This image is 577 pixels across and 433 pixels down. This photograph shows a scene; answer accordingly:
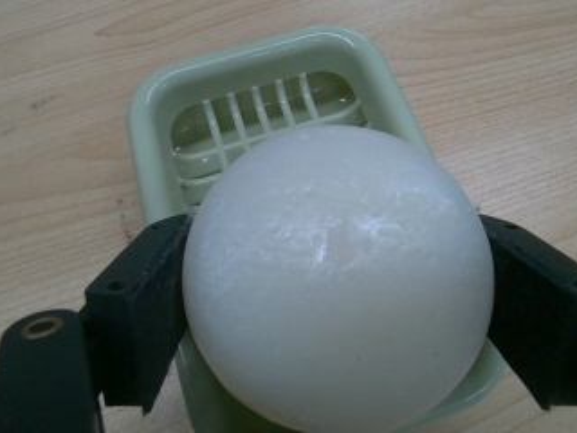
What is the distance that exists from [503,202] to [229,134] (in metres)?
0.103

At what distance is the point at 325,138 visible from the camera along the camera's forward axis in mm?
80

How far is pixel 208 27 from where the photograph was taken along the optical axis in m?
0.169

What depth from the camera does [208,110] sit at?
0.135m

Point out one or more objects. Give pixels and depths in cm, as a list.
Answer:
- white ball (338, 275): 6.7 cm
- wooden table (15, 116): 15.6 cm
- pale green tray (267, 69): 13.2 cm

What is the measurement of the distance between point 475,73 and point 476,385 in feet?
0.428

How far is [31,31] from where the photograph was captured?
0.555ft

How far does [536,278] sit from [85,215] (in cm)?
14.0

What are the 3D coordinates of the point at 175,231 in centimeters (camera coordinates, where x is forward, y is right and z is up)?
(8.4, -2.4, -0.3)

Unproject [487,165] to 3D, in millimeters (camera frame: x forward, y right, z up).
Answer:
(149, 76, 20)

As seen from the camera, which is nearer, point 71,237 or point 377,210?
point 377,210

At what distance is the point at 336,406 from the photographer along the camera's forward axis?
2.62 inches

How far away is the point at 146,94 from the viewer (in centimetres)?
12.2

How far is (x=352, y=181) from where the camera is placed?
0.073 m

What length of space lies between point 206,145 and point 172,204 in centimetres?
3.1

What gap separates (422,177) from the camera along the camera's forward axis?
76 millimetres

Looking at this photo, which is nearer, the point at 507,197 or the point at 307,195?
the point at 307,195

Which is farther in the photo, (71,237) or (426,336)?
(71,237)
